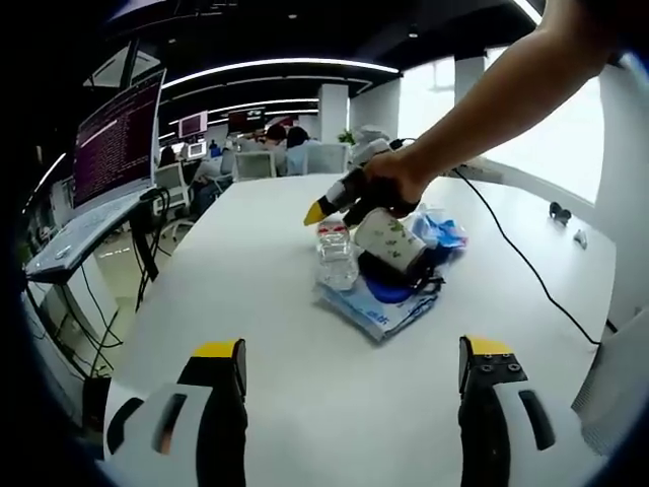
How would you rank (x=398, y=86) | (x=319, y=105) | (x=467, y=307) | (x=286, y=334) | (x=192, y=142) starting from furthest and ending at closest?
(x=319, y=105)
(x=398, y=86)
(x=192, y=142)
(x=467, y=307)
(x=286, y=334)

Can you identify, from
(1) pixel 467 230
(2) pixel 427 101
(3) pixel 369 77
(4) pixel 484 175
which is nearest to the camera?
(1) pixel 467 230

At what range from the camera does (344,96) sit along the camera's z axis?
4762mm

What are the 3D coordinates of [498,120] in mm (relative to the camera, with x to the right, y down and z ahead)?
(177, -151, 166)

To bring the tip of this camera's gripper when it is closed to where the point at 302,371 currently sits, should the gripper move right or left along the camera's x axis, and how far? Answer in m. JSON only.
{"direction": "left", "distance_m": 0.037}

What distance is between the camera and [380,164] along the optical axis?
28.1cm

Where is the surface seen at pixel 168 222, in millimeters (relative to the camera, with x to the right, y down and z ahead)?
(-2409, -383, 2186)

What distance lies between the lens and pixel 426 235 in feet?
1.035

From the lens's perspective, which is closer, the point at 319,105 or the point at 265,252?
the point at 265,252

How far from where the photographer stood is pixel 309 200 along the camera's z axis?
63.6 centimetres

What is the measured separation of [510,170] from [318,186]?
255.0 centimetres

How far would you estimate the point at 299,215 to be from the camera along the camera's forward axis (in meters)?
0.522

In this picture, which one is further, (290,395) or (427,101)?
(427,101)

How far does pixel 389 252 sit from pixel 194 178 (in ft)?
8.969

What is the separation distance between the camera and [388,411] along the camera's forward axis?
14.1 centimetres

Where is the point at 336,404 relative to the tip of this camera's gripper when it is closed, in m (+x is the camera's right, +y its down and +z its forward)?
(-0.005, 0.079, 0.023)

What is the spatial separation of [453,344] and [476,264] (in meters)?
0.204

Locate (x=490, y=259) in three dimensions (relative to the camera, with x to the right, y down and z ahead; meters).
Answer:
(0.288, 0.017, 0.357)

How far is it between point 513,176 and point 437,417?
2888 millimetres

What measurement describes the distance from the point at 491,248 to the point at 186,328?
56.7 centimetres

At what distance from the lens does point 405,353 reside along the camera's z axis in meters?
0.195

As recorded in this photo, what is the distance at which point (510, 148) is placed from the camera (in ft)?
6.152

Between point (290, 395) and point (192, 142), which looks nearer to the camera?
point (290, 395)

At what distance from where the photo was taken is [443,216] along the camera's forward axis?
1.810 ft

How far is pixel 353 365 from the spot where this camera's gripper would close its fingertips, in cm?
8.4

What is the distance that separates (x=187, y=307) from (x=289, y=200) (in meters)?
0.477

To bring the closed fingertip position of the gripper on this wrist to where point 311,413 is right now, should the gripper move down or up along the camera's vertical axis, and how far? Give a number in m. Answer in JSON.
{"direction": "down", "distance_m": 0.083}
